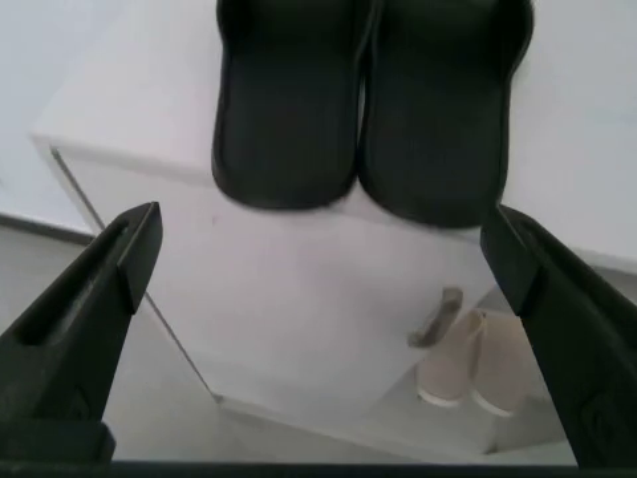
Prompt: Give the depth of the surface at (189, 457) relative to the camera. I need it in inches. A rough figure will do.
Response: 29

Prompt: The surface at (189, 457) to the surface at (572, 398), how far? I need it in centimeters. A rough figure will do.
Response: 79

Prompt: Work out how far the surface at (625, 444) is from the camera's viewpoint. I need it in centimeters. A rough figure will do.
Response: 7

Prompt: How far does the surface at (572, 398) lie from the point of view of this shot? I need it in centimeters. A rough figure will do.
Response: 9

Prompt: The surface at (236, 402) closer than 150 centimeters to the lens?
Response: yes

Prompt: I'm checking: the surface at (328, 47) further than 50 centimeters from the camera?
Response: no

